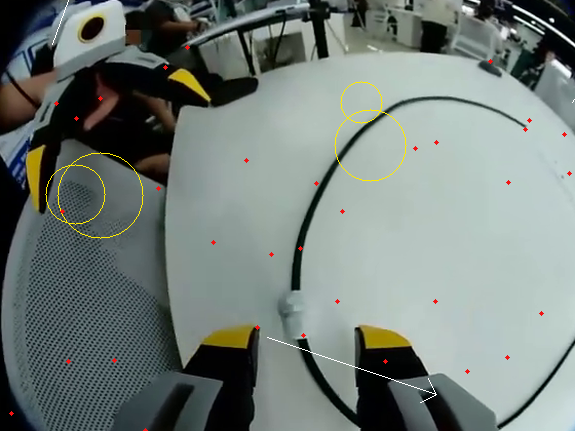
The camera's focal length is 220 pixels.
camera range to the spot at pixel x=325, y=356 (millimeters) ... 123
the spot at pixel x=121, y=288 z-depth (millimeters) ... 156
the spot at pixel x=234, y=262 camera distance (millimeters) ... 177
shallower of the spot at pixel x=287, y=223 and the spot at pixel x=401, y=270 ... spot at pixel x=401, y=270
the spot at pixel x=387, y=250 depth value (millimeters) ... 156
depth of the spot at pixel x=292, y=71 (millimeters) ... 388
